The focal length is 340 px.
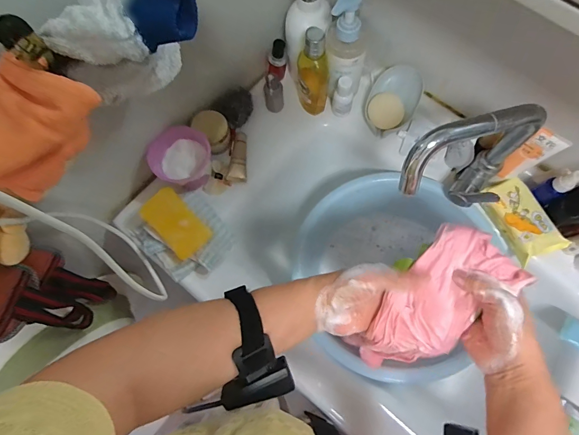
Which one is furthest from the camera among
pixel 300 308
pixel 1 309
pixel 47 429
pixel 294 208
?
pixel 294 208

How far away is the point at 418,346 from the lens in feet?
1.199

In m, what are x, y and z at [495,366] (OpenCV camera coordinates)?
(0.195, 0.140, 0.313)

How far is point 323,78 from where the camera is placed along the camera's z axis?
53.8 cm

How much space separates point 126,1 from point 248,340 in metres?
0.298

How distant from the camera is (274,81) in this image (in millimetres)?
538

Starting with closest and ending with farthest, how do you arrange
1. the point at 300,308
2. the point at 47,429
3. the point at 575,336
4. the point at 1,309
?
1. the point at 47,429
2. the point at 300,308
3. the point at 1,309
4. the point at 575,336

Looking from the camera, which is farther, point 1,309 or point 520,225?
point 520,225

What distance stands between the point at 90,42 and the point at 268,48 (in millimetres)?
350

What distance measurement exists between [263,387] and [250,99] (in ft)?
1.474

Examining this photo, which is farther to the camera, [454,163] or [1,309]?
[454,163]

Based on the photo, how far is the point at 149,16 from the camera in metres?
0.281

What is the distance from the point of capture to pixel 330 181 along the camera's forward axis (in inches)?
26.55

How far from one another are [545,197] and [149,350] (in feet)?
1.811

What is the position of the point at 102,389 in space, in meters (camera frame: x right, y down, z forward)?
(-0.137, 0.127, 0.268)

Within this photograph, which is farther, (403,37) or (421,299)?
(403,37)

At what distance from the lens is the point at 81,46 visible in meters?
0.277

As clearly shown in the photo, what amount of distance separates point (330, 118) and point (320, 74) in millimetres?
110

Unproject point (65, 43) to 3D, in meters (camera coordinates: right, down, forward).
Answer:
(-0.175, -0.138, 0.279)

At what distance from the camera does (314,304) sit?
1.124ft

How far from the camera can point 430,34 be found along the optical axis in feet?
1.722

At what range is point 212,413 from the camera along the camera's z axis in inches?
18.75

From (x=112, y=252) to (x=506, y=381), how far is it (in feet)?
2.083
